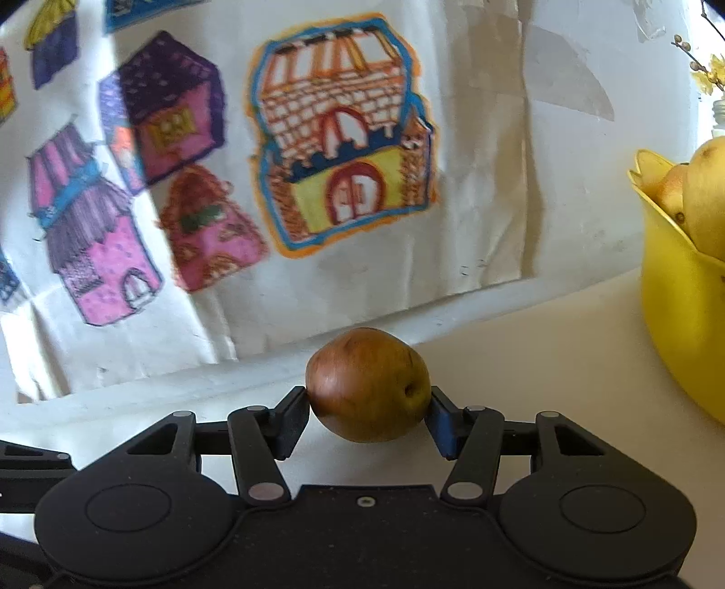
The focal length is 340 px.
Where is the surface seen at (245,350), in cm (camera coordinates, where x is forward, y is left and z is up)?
(17.5, 6.5, -2.1)

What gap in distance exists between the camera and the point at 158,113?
0.343ft

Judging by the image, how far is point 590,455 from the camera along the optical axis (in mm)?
61

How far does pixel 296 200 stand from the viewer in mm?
141

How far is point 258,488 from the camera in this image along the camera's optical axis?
0.187 feet

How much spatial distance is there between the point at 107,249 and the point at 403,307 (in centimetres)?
16.4

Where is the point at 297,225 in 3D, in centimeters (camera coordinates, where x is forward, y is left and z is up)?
(14.7, 3.1, 3.9)

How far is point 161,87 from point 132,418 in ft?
0.687

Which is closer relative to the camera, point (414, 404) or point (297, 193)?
point (414, 404)

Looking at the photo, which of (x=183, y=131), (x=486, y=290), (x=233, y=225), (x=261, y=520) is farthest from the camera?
(x=486, y=290)

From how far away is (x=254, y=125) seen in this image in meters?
0.120

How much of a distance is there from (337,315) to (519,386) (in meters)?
0.105

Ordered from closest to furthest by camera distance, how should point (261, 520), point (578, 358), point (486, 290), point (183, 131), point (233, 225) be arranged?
point (261, 520) < point (183, 131) < point (233, 225) < point (578, 358) < point (486, 290)

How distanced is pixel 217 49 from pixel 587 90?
0.638 feet

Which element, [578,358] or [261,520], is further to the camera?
[578,358]

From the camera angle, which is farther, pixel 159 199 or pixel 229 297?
pixel 229 297

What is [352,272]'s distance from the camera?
16.7 centimetres

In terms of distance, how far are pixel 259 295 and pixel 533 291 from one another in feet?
0.556

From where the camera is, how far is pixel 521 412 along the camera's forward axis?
15.3 cm

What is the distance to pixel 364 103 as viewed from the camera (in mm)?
124

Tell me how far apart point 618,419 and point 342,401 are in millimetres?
140

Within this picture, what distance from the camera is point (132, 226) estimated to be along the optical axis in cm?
12.9

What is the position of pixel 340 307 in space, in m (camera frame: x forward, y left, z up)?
(0.177, 0.013, 0.002)
